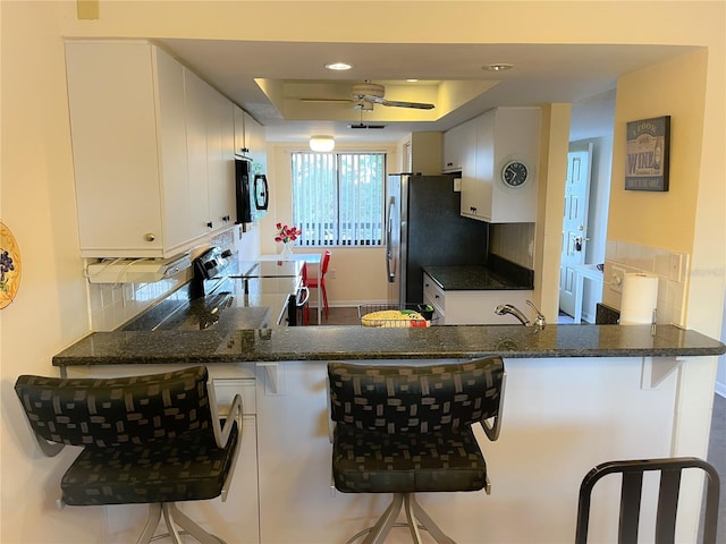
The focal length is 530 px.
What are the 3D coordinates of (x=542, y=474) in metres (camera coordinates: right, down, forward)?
(0.69, 0.78, 2.03)

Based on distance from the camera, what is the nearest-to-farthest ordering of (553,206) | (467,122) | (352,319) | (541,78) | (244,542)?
1. (244,542)
2. (541,78)
3. (553,206)
4. (467,122)
5. (352,319)

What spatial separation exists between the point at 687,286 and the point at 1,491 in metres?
2.40

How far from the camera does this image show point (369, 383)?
1375mm

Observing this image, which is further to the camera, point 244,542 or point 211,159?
point 211,159

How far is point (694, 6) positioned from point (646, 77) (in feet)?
1.26

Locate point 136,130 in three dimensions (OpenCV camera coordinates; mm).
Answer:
(-784, -489, 1820)

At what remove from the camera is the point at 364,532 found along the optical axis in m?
1.87

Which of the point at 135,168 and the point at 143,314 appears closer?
the point at 135,168

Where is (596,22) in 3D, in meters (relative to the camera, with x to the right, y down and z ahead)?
(0.80, -0.86, 1.81)

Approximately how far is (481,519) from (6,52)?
7.34 feet

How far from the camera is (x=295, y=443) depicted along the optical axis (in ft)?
6.48

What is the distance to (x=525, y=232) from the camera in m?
3.71

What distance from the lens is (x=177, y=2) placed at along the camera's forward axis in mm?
1734

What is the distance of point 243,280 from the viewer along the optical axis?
4.26m

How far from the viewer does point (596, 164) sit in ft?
19.0

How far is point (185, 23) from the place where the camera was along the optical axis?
174 cm

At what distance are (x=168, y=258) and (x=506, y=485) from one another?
5.21 ft

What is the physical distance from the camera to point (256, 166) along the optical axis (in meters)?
3.96

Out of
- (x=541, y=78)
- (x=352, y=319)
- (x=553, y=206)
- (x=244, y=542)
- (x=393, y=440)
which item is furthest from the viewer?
(x=352, y=319)

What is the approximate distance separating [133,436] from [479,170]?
119 inches

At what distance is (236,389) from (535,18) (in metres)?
1.68

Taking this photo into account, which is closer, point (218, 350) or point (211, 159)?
point (218, 350)
